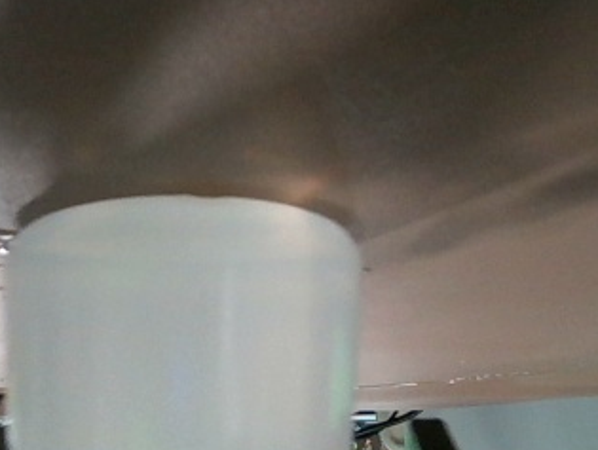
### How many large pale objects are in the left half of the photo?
Just one

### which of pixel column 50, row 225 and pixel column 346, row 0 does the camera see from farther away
pixel column 50, row 225

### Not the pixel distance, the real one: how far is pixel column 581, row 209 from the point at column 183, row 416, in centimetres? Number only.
8.6

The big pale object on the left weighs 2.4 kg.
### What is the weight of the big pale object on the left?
It weighs 2.4 kg.

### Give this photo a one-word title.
Cylinder

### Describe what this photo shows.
A whitish, cloudy-looking cylinder fills much of the left side, with one end against a brownish surface marked by soft shadows. Some dark cables and a black object can be partly seen near the bottom edge, in front of a pale background.

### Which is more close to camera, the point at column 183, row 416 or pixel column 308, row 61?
pixel column 308, row 61

